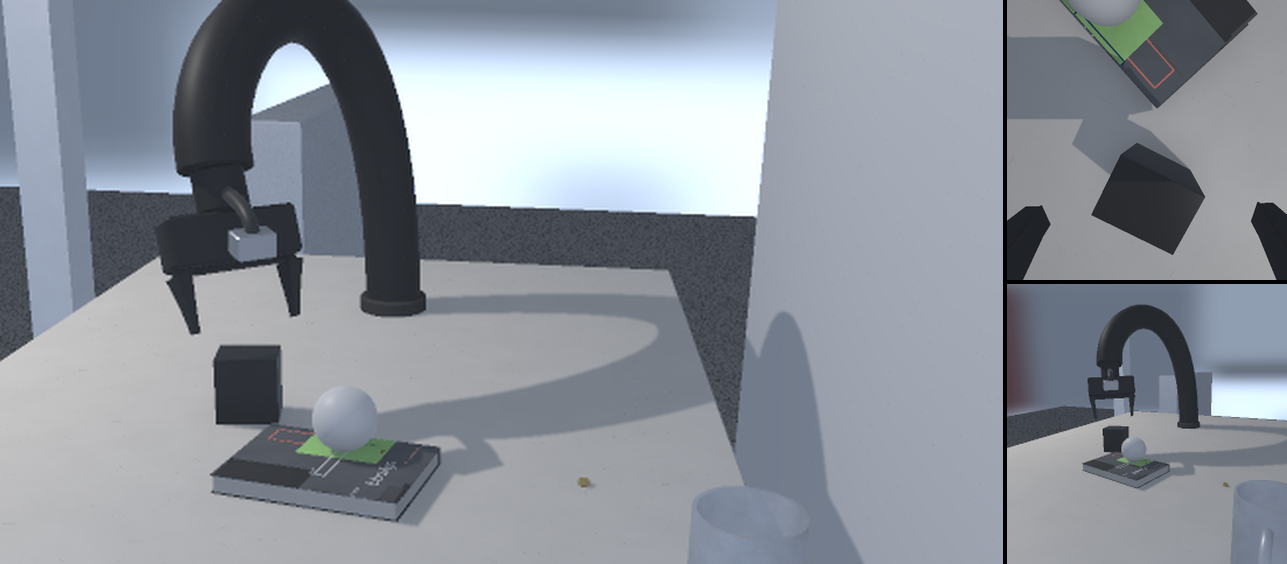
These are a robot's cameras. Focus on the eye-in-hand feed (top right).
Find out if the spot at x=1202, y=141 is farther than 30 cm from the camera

Nope

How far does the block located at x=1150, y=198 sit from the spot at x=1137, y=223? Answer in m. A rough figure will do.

0.02 m

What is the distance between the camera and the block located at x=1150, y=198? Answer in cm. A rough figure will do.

12 cm

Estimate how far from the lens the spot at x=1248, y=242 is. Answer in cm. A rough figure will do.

18 cm

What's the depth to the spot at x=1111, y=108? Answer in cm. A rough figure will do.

18 cm

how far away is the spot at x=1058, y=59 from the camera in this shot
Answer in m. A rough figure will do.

0.18 m

